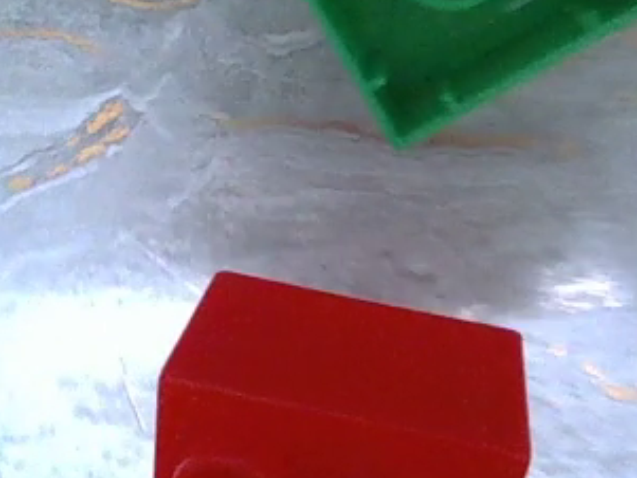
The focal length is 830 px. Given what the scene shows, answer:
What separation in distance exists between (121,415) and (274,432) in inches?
2.99

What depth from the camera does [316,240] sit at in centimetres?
12.0

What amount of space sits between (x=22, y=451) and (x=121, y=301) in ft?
0.119

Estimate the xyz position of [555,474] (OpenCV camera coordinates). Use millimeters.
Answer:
(38, 37, 132)

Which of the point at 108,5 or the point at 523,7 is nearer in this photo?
the point at 523,7

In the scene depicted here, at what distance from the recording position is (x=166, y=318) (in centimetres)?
12.8

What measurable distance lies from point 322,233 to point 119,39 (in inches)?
1.54

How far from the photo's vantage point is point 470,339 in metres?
0.076

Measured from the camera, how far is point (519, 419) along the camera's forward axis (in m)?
0.067

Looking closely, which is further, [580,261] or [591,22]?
[580,261]

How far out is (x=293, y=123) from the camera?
4.50 inches

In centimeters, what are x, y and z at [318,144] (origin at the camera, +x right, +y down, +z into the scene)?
(0.0, -1.3, 11.5)

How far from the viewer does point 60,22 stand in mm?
112

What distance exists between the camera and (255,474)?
0.222 ft

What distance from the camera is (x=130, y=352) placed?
13.1cm

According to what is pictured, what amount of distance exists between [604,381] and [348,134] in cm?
5.4

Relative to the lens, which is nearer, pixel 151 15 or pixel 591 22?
pixel 591 22
